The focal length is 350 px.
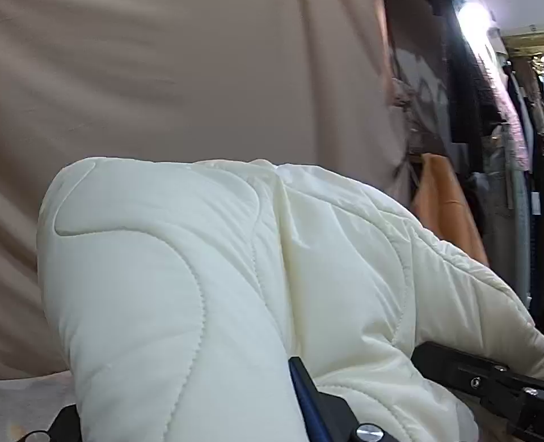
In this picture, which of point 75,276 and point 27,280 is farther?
point 27,280

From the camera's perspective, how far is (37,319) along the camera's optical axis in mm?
459

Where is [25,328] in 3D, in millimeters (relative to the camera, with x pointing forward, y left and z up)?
(451, 403, -170)

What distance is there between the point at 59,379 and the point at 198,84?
0.59 metres

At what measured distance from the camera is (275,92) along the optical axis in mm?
682

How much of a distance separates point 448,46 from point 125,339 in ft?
3.63

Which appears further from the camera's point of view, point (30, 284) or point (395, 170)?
point (395, 170)

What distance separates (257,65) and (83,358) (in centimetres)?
66.6

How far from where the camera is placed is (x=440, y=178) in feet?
2.83

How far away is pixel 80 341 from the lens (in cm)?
8.3

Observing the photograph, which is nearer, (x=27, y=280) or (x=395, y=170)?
(x=27, y=280)

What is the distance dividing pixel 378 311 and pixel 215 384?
11.5 cm

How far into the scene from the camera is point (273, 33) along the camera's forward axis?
66.8 cm

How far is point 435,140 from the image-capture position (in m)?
1.12

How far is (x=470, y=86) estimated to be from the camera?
79.2 cm

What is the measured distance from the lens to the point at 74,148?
44.9 centimetres

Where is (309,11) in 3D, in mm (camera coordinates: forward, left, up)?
(734, -115, 507)

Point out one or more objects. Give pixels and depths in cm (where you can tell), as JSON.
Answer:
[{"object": "cream quilted jacket", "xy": [202, 317]}, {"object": "beige curtain", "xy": [32, 136], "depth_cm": 40.4}]
